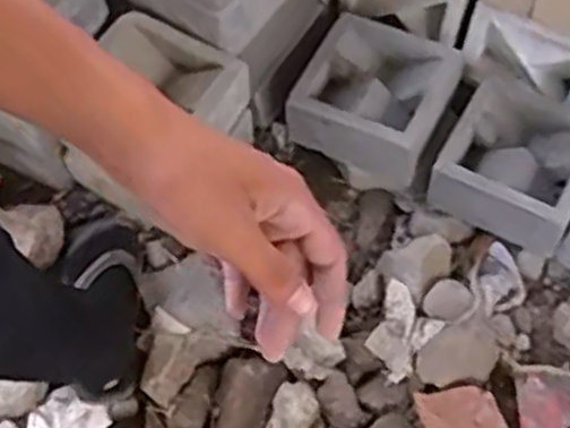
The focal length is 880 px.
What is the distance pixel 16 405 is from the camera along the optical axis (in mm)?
1172

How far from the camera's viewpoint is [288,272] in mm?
427

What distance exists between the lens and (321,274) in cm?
45.9

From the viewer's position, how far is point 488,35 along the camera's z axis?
1.290 meters

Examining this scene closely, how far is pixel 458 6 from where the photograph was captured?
4.148 feet

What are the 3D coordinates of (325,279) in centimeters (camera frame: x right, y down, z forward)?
(2.2, 3.4, 46.0)

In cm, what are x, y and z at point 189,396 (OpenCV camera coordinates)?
(-12.9, 24.8, 120.7)

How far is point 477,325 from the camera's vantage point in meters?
1.215

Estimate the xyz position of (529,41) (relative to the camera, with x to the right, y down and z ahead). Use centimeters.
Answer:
(35.9, -25.3, 126.0)

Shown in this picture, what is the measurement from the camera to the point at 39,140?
4.047 ft

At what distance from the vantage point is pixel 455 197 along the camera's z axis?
1.269 meters

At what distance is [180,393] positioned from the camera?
120.8cm
